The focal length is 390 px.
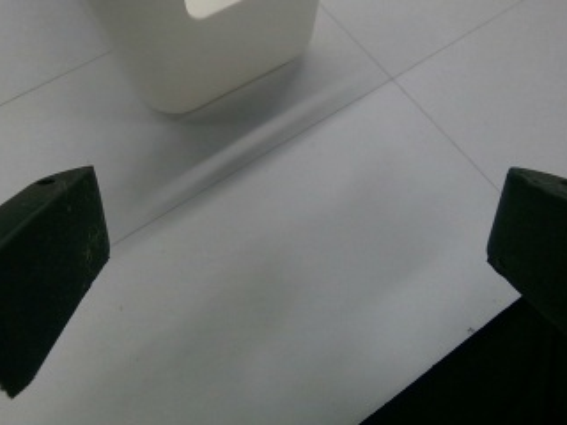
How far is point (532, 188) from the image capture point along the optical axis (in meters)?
0.078

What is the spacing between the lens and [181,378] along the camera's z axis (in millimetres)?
139

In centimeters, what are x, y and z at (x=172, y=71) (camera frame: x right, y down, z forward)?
(-4.3, -5.4, 14.6)

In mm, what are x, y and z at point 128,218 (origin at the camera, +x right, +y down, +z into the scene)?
(-66, 3, 161)

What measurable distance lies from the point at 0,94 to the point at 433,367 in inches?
8.96

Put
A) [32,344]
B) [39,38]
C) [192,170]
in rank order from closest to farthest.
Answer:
[32,344], [192,170], [39,38]

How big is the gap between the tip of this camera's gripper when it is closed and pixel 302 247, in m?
0.053

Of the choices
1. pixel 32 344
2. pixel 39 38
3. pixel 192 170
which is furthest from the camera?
pixel 39 38

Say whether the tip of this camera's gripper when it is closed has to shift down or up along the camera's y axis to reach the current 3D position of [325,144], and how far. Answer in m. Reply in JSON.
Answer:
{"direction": "up", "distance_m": 0.026}

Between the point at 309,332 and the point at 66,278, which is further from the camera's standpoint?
the point at 309,332

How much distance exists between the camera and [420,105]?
7.20 inches

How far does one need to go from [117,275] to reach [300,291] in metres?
0.073

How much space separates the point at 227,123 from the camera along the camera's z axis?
0.178 m

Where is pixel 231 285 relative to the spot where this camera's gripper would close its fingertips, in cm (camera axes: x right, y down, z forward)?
(-2.2, 3.4, 4.3)

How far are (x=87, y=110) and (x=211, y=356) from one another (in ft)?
0.419

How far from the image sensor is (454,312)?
14.9 centimetres

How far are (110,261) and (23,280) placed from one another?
97 mm

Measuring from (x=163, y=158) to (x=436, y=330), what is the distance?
0.438 ft

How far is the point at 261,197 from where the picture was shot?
0.165m

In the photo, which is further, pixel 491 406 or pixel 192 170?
pixel 192 170

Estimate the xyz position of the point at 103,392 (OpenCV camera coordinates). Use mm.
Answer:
(-65, 65, 137)

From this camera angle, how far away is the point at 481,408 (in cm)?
13.7

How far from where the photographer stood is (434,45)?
0.642 feet

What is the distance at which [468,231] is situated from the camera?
0.528 feet

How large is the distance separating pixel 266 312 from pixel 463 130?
121 mm

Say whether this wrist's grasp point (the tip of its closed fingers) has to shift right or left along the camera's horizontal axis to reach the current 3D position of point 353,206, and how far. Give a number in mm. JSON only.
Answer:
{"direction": "right", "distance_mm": 28}
